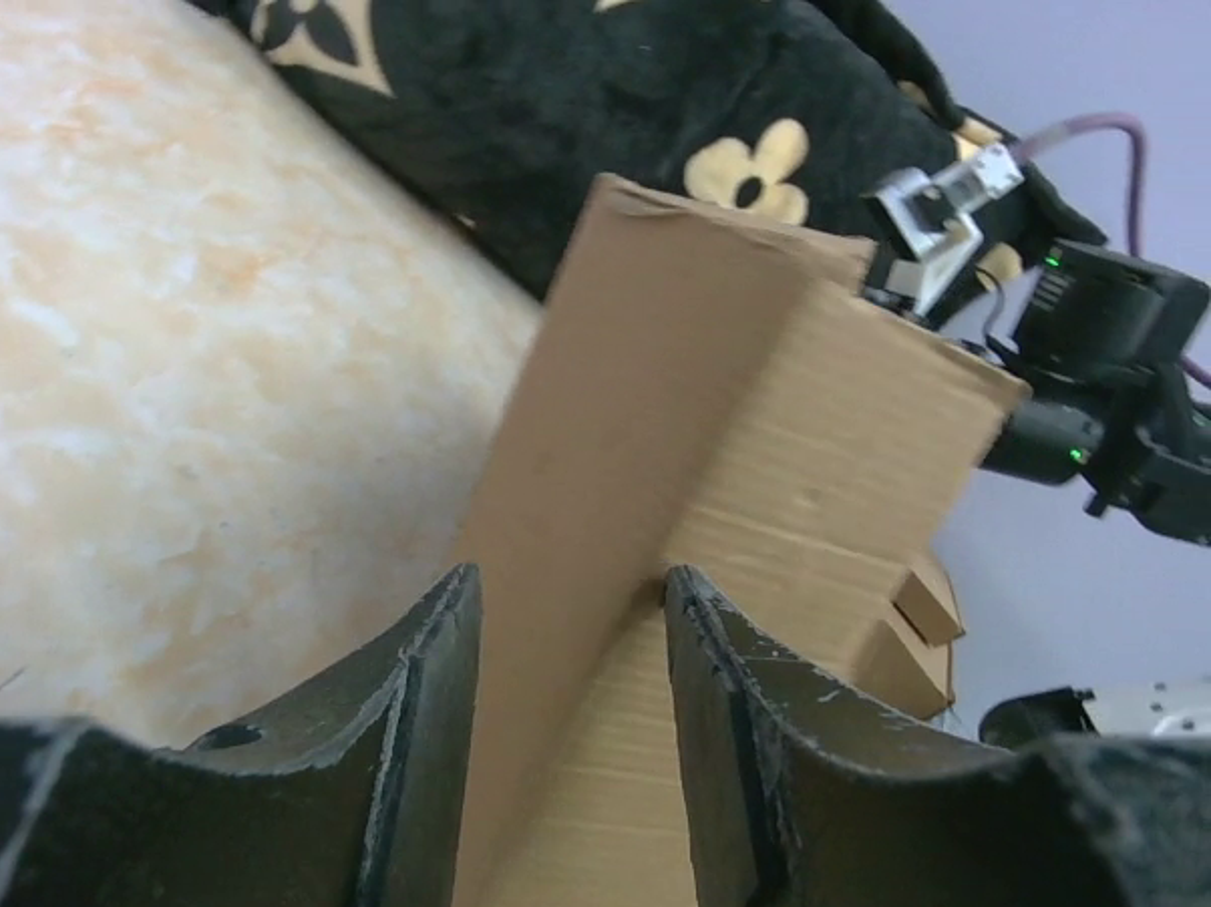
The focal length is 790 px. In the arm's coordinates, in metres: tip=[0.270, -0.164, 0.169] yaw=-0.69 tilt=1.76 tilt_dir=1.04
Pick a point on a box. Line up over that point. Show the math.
Box: at (717, 411)
Where the gripper would land: (224, 898)
Gap right in the picture: about -0.001 m
Gap up in the picture: about 0.014 m
Picture right, in the arm's axes = (cos(yaw), sin(yaw)) = (cos(-0.69), sin(-0.69)) = (0.771, -0.637)
Picture up, in the arm's axes = (-sin(yaw), cos(yaw)) = (0.637, 0.771)
Move = gap right * picture right + gap up * picture up = -0.001 * (0.771, -0.637) + 0.014 * (0.637, 0.771) = (0.008, 0.011) m
Target = tip + move = (0.270, -0.164) + (0.008, 0.011) = (0.278, -0.153) m
Distance to move = sqrt(0.008^2 + 0.011^2) = 0.014 m
Lined up before the move (within 0.02 m)? 0.014 < 0.02, so yes
